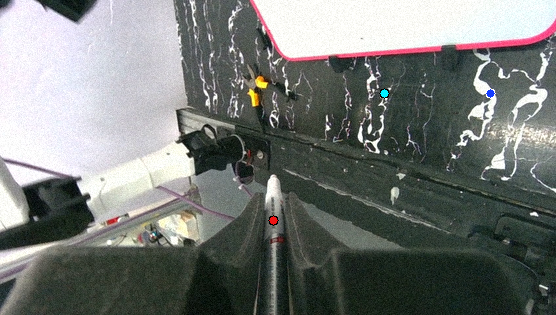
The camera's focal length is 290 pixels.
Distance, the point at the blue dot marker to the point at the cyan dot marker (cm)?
The point at the blue dot marker and the point at the cyan dot marker are 12.4 centimetres apart.
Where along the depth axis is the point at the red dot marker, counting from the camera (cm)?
The point at the red dot marker sits 11.4 centimetres from the camera.
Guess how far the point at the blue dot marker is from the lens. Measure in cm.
Along the camera's viewing axis, the point at the blue dot marker is 31.1 centimetres out.
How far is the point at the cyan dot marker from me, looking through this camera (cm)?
The camera sees the point at the cyan dot marker at a depth of 39.9 centimetres.
